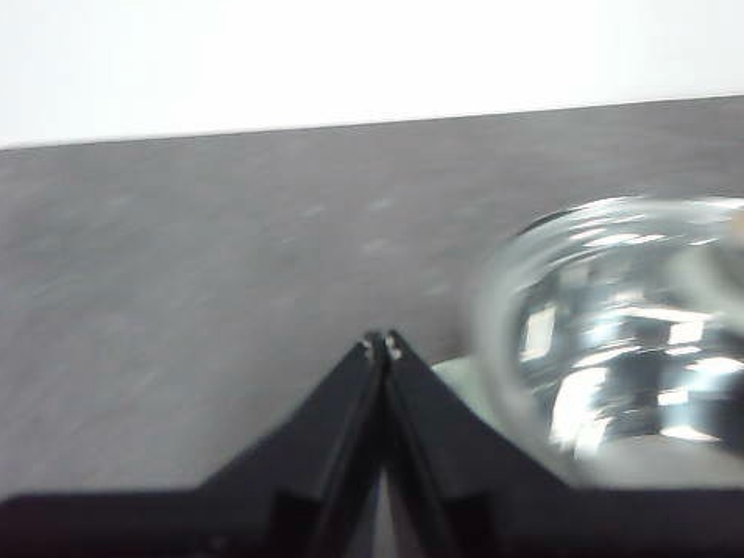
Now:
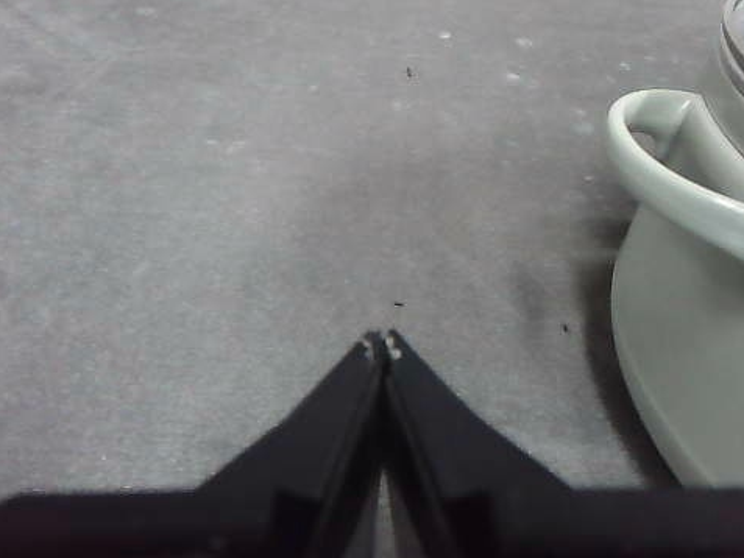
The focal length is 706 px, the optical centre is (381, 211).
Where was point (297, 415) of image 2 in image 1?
on the gripper
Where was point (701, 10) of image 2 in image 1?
[524, 129]
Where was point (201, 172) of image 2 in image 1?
[122, 412]
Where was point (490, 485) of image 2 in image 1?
on the gripper
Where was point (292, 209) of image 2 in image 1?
[206, 432]
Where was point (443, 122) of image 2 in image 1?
[323, 304]
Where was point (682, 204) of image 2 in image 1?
hidden
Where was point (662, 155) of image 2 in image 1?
hidden
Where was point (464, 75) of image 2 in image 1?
[335, 248]
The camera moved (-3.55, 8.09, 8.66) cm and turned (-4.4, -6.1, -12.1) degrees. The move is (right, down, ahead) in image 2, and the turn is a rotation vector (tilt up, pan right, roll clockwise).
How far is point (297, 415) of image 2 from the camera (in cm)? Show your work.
In image 1: it moves with the camera, so can't triangulate
Estimated depth: about 9.7 cm
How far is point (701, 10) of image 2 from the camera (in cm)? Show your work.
In image 1: (524, 129)
Lens distortion: small
Without the rotation = (524, 129) rotated by (4.4, 6.1, 12.1) degrees = (626, 112)
Disparity in y = 112 - 10 = 102 px
Pixels from centre = 112 - 211 = -99 px
Depth = (focal length * move down - pixels from centre * move ahead) / disparity = (706 * 8.09 - (-99) * 8.66) / 102 = (5711.54 - (-857.34)) / 102 = 6568.88 / 102 = 64.4 cm
